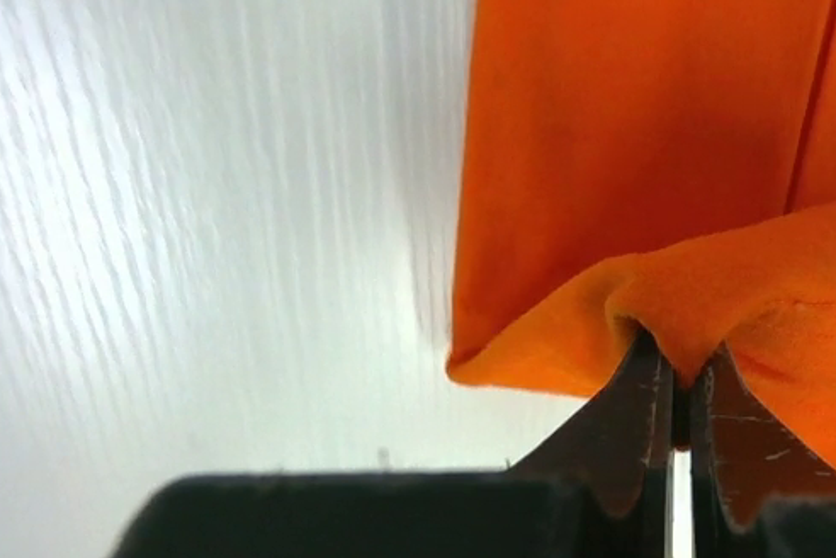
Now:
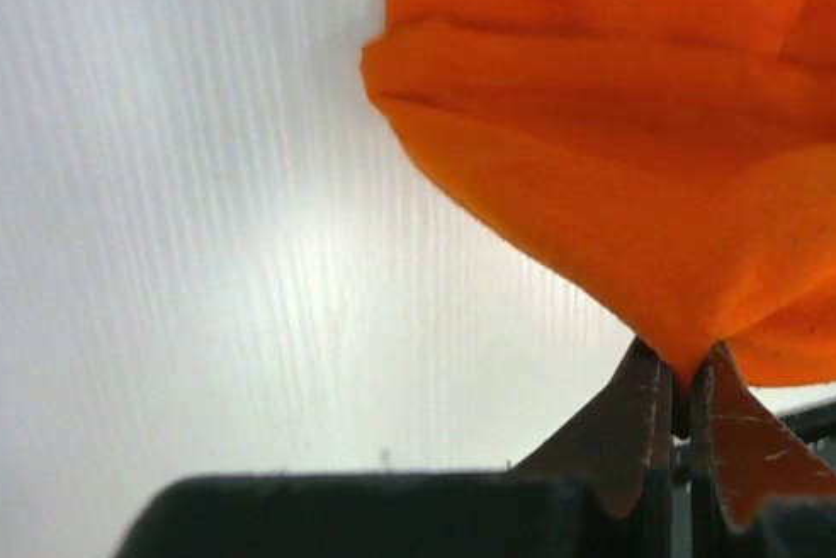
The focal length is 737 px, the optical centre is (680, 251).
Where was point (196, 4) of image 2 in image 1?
[151, 263]
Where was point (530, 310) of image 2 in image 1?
hidden
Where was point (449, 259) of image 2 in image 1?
hidden
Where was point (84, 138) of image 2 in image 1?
[35, 403]
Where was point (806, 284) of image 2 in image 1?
moved
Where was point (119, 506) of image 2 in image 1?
out of view
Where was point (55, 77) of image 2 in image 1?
[1, 346]
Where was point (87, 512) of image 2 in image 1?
out of view
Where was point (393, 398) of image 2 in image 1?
out of view
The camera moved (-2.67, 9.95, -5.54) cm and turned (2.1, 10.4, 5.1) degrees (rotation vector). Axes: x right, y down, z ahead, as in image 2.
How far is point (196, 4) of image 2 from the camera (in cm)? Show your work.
Same point in image 1: (151, 263)
Lens distortion: small
Without the rotation = (151, 263) rotated by (-2.1, -10.4, -5.1) degrees = (-82, 356)
Shift in y = 356 - 4 = 352 px
Pixels from centre = 356 - 251 = 105 px
Depth = (focal length × move down - pixels from centre × move ahead) / shift = (737 × 9.95 - 105 × (-5.54)) / 352 = (7333.15 - (-581.7)) / 352 = 7914.85 / 352 = 22.5 cm
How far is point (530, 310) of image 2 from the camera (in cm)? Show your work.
Same point in image 1: hidden, so can't triangulate
Depth ≈ 30.8 cm
